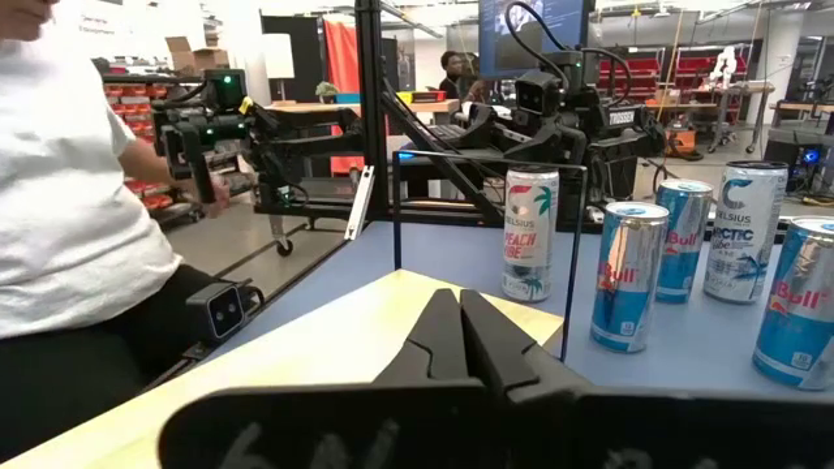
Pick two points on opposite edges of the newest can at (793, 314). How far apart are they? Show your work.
True span ≈ 13.6 cm
Edge pixels: (793, 222), (793, 384)
Span in the image = 384 − 222 = 162 px
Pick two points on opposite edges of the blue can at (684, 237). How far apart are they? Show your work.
True span ≈ 14.2 cm
Edge pixels: (684, 180), (684, 301)
Span in the image = 301 − 180 = 121 px
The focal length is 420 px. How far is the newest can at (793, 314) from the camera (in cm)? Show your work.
Depth = focal length × true span / span in the image = 420 × 13.6 / 162 = 35.3 cm
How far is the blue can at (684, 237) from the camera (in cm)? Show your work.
Depth = focal length × true span / span in the image = 420 × 14.2 / 121 = 49.3 cm
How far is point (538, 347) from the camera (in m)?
0.073
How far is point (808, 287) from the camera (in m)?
0.328
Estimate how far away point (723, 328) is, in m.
0.444
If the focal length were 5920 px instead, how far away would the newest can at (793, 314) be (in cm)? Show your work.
Depth = focal length × true span / span in the image = 5920 × 13.6 / 162 = 497.0 cm
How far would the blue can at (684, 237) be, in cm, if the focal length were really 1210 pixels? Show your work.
Depth = focal length × true span / span in the image = 1210 × 14.2 / 121 = 142.0 cm
